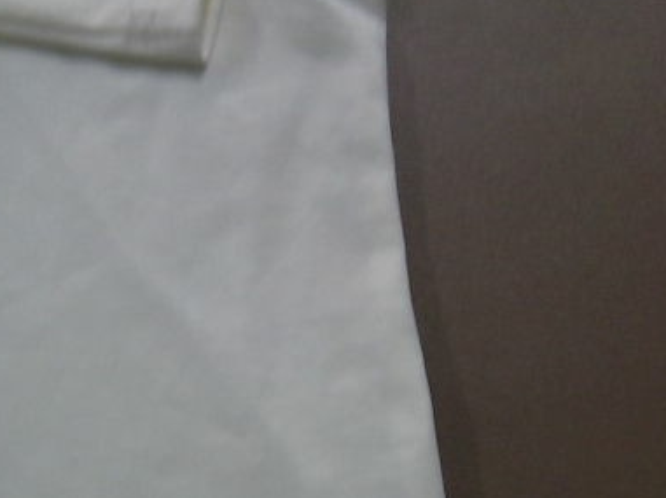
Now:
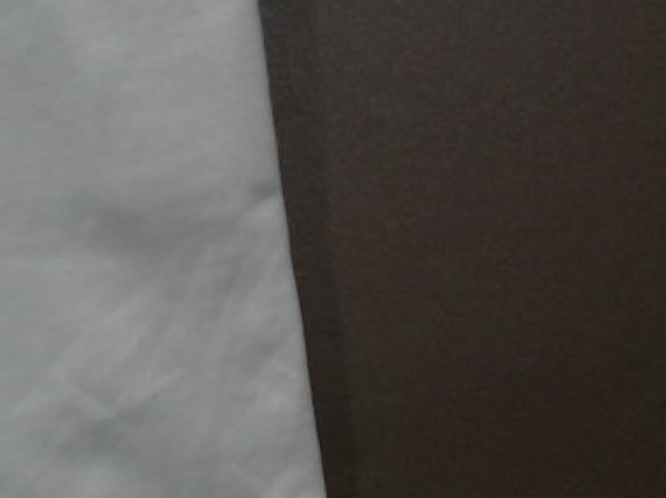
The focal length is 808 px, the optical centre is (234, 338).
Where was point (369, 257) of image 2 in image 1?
out of view
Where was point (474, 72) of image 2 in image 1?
[604, 485]
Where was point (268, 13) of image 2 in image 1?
[438, 434]
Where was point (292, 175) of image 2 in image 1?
out of view
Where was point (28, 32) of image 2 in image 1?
[255, 447]
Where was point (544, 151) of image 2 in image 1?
out of view
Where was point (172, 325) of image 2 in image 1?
out of view
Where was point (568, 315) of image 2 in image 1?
out of view
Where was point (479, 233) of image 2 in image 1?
out of view
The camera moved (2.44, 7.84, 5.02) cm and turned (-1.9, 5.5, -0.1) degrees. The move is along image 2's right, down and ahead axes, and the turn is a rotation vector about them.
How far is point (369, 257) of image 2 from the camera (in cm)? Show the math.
In image 1: out of view, so can't triangulate
Estimated depth ≈ 15.0 cm
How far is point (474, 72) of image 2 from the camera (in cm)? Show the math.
In image 1: (604, 485)
Lens distortion: small
Without the rotation = (604, 485) rotated by (1.9, -5.5, 0.1) degrees = (512, 453)
Shift in y = 453 − 72 = 381 px
Pixels from centre = 453 − 338 = 115 px
Depth = (focal length × move down − pixels from centre × move ahead) ÷ shift = (808 × 7.84 − 115 × 5.02) ÷ 381 = (6334.72 − 577.3) ÷ 381 = 5757.42 ÷ 381 = 15.1 cm
